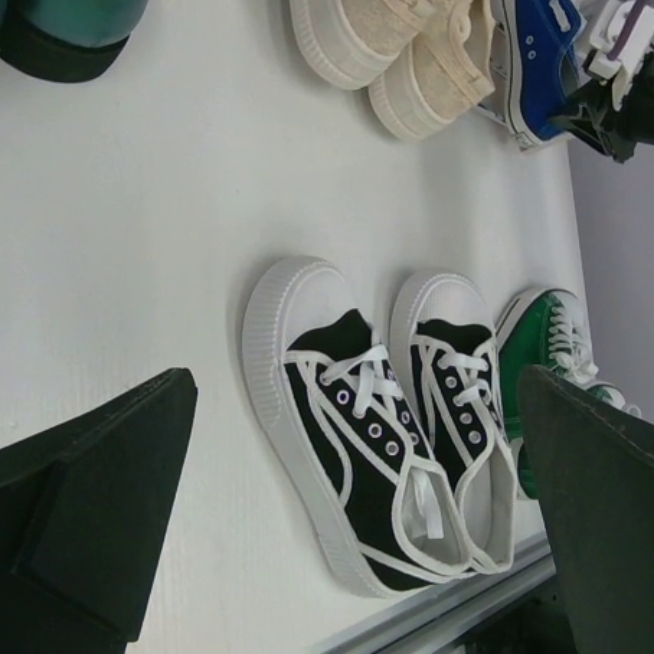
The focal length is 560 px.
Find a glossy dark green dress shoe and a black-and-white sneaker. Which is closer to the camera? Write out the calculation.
Glossy dark green dress shoe: at (75, 12), depth ≈ 26.7 cm
Black-and-white sneaker: at (337, 422), depth ≈ 35.4 cm
Compare the depths: 26.7 < 35.4
Closer to the camera: glossy dark green dress shoe
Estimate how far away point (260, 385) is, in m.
0.361
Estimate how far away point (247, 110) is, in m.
0.404
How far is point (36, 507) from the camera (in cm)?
7.7
